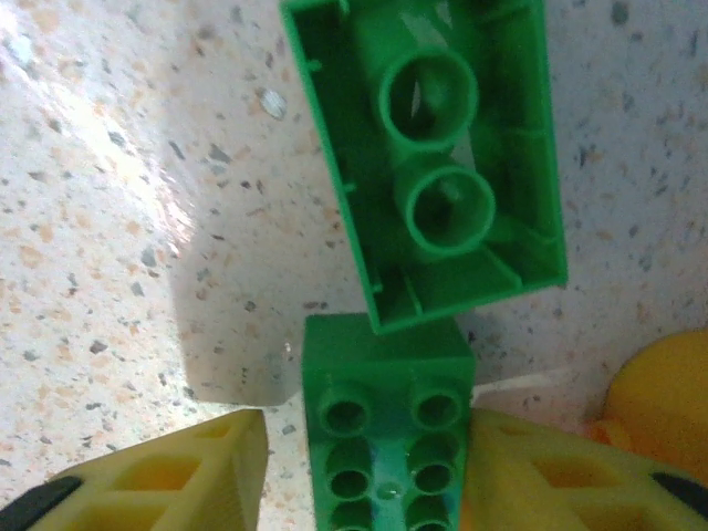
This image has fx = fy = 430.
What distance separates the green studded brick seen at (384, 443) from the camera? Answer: 8.3 centimeters
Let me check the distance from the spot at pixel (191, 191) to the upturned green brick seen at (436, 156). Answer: 4.6 centimeters
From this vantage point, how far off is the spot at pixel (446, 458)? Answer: 8.1 centimeters
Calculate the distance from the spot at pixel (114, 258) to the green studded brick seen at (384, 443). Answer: 6.4 centimeters
